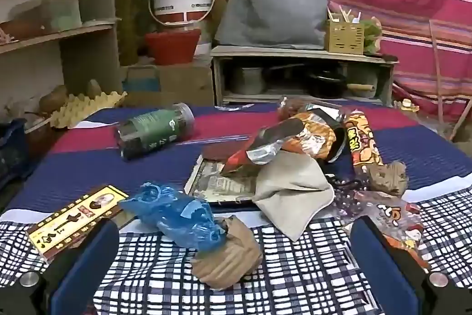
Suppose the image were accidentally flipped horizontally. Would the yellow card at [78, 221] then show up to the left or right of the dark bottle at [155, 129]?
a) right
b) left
a)
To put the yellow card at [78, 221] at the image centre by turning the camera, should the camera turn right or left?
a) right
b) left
b)
